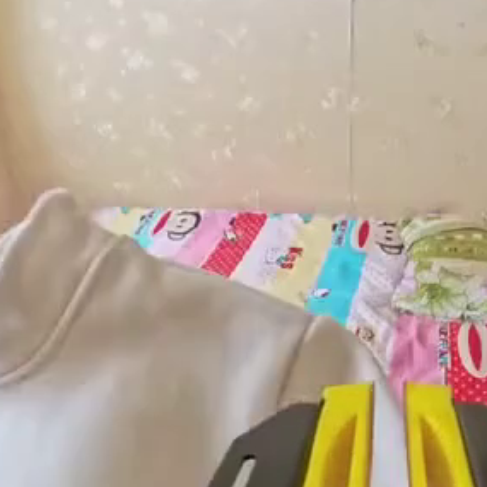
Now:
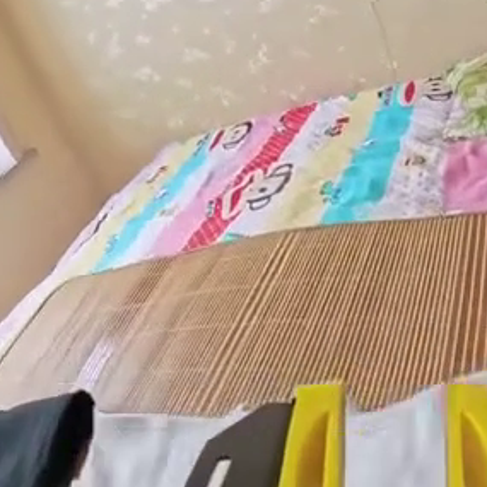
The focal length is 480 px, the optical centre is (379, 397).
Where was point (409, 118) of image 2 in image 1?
[360, 270]
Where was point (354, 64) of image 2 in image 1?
[316, 189]
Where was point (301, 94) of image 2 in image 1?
[253, 200]
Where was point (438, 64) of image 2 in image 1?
[394, 208]
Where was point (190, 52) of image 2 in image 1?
[157, 125]
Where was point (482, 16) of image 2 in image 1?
[448, 176]
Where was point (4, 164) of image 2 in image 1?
out of view
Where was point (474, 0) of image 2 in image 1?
[445, 159]
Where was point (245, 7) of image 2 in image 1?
[225, 99]
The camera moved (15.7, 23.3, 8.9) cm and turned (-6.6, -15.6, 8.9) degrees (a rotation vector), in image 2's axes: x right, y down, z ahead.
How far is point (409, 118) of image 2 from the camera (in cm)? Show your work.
Same point in image 1: (360, 270)
Lens distortion: too large to triangulate
Depth ≈ 119.9 cm
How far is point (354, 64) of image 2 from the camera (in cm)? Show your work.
Same point in image 1: (316, 189)
Lens distortion: too large to triangulate
Depth ≈ 139.6 cm
